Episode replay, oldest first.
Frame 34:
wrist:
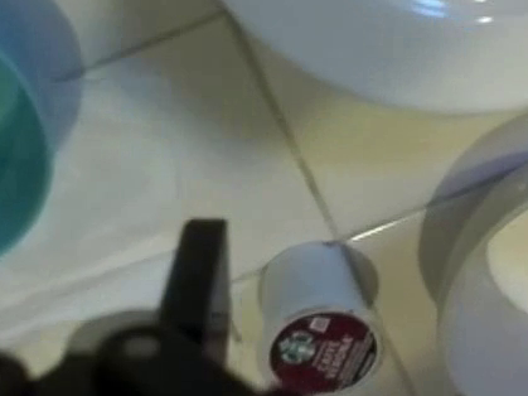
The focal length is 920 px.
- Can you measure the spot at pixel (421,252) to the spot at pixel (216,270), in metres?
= 0.254
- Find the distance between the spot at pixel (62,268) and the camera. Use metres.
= 0.363
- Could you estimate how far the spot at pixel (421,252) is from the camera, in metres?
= 0.383
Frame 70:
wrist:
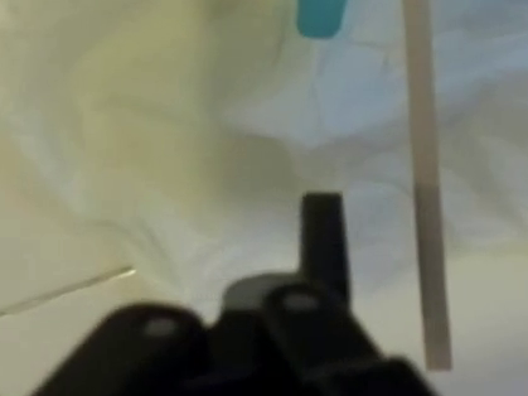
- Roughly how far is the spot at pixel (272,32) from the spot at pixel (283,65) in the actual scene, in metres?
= 0.010
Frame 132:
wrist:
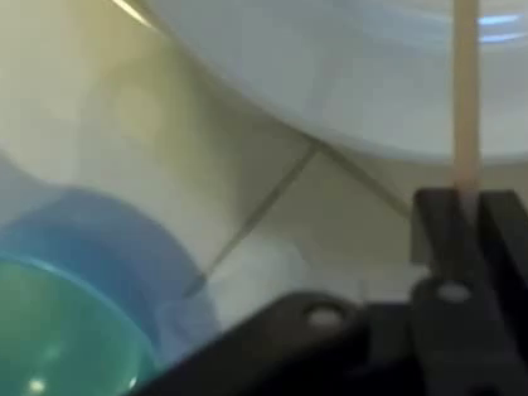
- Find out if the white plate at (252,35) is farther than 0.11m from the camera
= yes
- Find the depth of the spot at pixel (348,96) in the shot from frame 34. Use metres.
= 0.339
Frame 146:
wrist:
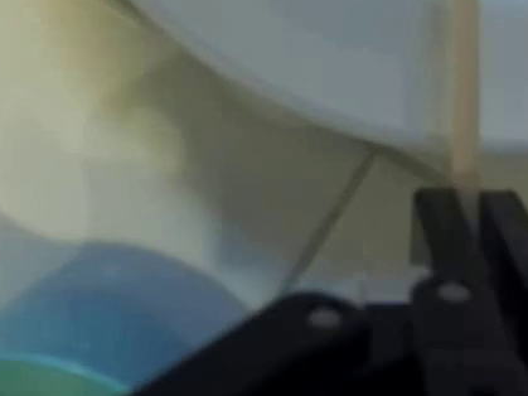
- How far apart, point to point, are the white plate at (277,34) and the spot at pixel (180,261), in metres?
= 0.065
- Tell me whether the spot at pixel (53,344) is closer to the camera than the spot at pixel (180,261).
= yes
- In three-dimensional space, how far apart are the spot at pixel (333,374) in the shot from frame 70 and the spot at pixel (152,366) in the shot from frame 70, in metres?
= 0.023
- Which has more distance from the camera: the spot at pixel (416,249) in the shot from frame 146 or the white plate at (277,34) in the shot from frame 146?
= white plate at (277,34) in the shot from frame 146
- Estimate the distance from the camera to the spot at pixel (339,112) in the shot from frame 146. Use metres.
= 0.198
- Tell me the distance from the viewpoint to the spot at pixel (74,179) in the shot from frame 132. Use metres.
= 0.276
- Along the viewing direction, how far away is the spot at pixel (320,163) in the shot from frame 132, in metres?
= 0.273
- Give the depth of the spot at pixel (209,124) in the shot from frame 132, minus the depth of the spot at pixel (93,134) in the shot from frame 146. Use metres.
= 0.049
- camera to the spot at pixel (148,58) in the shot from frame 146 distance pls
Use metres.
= 0.215
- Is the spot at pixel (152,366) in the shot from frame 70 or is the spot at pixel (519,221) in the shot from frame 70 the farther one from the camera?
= spot at pixel (519,221) in the shot from frame 70
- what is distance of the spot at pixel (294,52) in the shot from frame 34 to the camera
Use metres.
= 0.304
